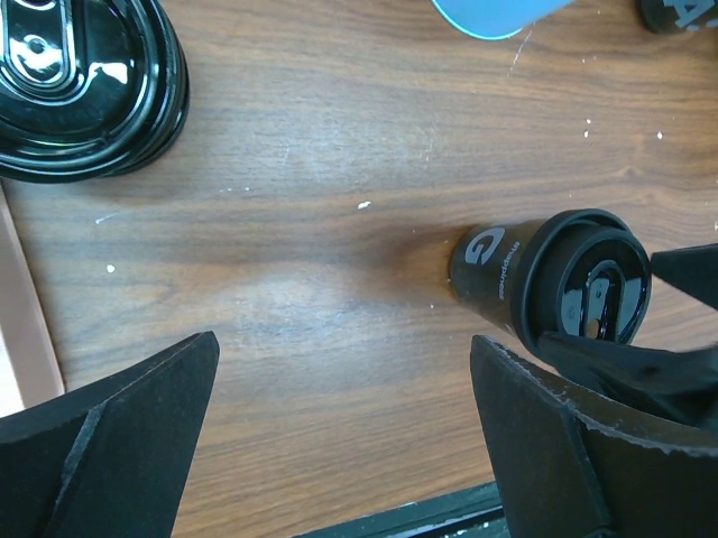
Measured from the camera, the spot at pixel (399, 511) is thirty-three centimetres away.
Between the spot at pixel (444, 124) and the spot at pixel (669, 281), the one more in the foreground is the spot at pixel (669, 281).
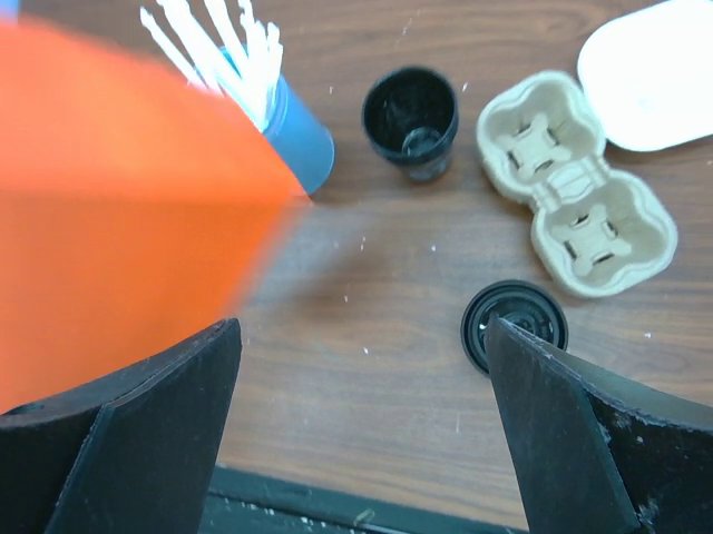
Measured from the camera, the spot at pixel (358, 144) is fifty-four centimetres away.
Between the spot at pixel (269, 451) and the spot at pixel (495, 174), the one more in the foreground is the spot at pixel (495, 174).
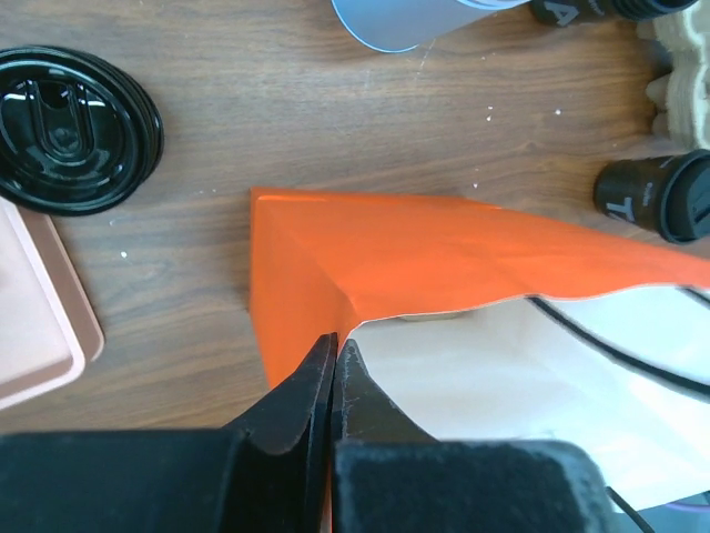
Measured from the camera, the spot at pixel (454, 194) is forty-three centimetres away.
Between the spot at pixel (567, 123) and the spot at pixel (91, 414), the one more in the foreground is the spot at pixel (91, 414).
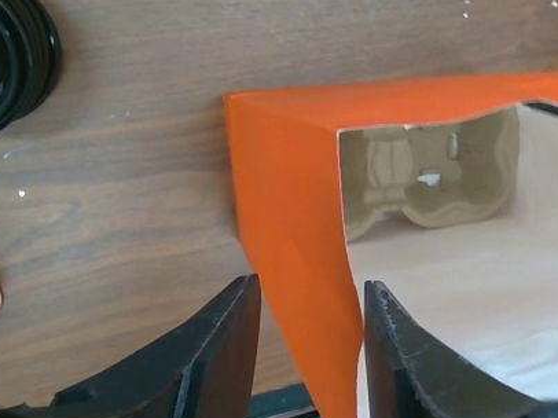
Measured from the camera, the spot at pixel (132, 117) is thirty-seven centimetres away.
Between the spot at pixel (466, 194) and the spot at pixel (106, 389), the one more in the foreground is the spot at pixel (106, 389).
